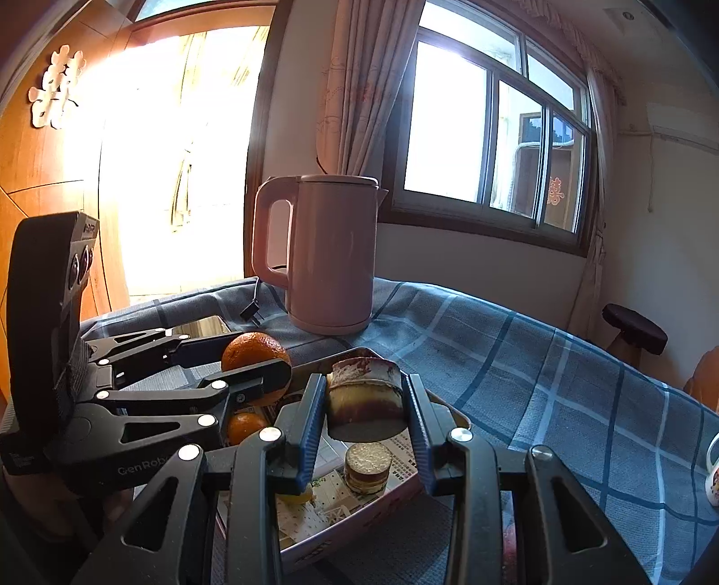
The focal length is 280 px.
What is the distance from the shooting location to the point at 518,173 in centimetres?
135.7

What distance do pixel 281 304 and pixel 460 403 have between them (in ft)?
1.10

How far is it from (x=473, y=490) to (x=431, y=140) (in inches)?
55.30

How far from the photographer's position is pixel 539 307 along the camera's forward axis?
1696mm

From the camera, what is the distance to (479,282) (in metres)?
1.43

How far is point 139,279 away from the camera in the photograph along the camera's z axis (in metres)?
1.75

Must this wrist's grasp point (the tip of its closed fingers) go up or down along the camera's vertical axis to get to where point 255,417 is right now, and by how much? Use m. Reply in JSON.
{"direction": "down", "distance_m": 0.052}

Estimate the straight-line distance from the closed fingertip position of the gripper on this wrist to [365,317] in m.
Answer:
0.30

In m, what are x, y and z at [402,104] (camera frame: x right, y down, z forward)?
(0.172, -0.886, 0.945)

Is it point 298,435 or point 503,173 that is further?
point 503,173

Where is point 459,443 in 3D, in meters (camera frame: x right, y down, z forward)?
(0.029, 0.040, 0.072)

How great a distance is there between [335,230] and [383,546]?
1.171 ft

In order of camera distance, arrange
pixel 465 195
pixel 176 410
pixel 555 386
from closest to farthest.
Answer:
pixel 176 410 → pixel 555 386 → pixel 465 195

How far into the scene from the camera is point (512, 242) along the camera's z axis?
1392 millimetres

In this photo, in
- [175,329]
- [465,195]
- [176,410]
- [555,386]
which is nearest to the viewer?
[176,410]

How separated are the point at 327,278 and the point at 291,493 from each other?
338 mm

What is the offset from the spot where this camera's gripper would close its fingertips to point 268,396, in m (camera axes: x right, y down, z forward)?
(-0.059, 0.016, 0.027)

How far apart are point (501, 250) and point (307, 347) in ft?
4.57

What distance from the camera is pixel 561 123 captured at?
1265 millimetres

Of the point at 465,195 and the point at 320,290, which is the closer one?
the point at 320,290

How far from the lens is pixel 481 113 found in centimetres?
112.1

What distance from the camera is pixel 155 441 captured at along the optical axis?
2.64 inches

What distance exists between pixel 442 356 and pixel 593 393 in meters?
0.23

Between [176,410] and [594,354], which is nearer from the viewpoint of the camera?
[176,410]

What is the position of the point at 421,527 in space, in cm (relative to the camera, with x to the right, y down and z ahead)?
(4.3, 15.9, 15.2)

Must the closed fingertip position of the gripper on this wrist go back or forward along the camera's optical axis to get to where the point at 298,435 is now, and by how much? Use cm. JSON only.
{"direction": "back", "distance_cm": 5.1}

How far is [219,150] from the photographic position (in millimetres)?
1497
